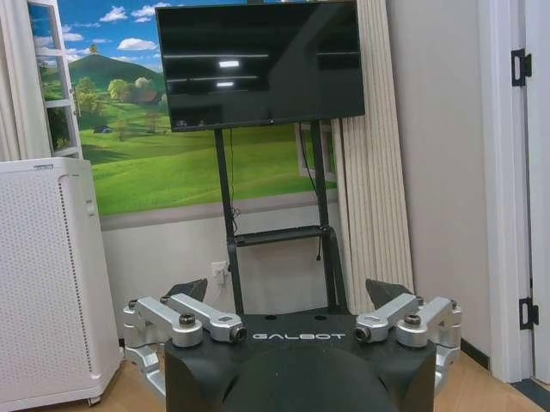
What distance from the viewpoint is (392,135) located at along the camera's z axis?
182.0cm

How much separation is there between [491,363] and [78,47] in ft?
8.088

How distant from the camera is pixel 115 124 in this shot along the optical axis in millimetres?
1809

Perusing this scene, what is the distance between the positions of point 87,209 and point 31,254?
0.901 feet

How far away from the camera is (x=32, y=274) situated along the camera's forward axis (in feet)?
4.371

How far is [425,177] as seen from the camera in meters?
1.703

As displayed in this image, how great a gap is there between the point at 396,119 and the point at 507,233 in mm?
826

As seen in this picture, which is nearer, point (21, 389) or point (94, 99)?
point (21, 389)

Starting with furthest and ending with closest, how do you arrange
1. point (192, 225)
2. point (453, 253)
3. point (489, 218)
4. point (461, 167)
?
point (192, 225) > point (453, 253) > point (461, 167) > point (489, 218)

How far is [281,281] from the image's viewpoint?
1.993 m

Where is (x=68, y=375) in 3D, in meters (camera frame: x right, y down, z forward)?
(-0.841, 0.695, 1.386)

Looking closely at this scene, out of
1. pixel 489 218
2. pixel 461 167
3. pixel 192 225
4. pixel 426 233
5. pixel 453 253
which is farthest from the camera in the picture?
pixel 192 225

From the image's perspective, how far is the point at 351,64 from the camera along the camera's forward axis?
1682 millimetres

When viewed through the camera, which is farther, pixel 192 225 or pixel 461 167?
pixel 192 225

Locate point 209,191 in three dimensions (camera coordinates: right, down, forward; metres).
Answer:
(-0.346, -0.095, 1.897)

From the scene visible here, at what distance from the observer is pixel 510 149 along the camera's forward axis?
4.080 feet

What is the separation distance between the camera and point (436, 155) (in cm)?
160.6

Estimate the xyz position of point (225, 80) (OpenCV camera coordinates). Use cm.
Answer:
(-21.5, -61.1, 159.6)

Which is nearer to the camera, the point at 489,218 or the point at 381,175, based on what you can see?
the point at 489,218

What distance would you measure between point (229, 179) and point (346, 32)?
97.2 centimetres

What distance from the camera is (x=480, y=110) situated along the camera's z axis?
4.304ft

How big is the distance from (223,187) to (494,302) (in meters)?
1.311

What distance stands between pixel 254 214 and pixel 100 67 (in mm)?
1138
